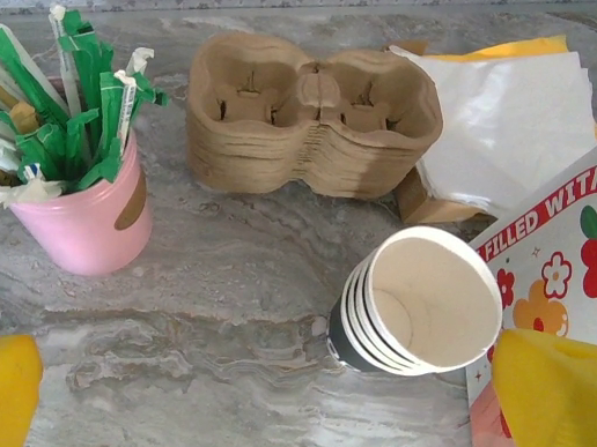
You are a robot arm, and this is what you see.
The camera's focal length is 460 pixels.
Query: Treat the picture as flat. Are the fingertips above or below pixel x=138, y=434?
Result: Above.
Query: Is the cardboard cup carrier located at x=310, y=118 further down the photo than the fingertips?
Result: No.
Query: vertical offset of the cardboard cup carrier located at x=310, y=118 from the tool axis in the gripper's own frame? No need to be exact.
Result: Down 4 centimeters.
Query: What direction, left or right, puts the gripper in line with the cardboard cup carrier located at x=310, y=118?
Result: Right.
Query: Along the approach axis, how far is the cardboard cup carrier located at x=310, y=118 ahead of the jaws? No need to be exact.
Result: About 30 centimeters.
